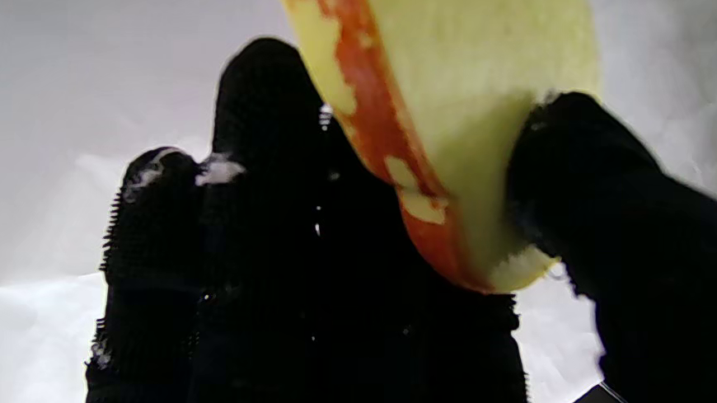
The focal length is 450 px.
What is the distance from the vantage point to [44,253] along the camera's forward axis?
0.537 m

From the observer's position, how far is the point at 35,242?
0.534m

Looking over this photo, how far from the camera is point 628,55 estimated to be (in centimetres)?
67.7

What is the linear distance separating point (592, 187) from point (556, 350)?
2.595ft

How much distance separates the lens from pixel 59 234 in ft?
1.758

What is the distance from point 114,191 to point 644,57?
0.775 metres

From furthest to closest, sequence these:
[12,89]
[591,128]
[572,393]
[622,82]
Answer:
1. [572,393]
2. [622,82]
3. [12,89]
4. [591,128]

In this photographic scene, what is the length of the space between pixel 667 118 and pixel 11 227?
94.3cm

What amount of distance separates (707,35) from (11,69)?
3.311 feet

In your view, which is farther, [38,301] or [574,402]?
[574,402]

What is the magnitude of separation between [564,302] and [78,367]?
715mm

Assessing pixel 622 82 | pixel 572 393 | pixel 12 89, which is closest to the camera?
pixel 12 89

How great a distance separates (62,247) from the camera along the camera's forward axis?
0.538m

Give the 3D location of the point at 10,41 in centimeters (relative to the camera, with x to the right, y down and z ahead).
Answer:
(-40.7, -18.7, 50.4)

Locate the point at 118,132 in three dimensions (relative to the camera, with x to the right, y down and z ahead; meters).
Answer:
(-0.287, -0.083, 0.527)

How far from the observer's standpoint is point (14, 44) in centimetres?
50.5

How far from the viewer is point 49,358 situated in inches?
22.21

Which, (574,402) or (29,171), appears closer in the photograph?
(29,171)

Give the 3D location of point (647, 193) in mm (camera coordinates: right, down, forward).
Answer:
(41, -1, 65)

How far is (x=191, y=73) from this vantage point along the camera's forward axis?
53.1 cm

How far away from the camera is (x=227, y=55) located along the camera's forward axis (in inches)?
21.03

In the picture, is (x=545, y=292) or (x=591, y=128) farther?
(x=545, y=292)

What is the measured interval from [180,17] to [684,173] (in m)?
0.806
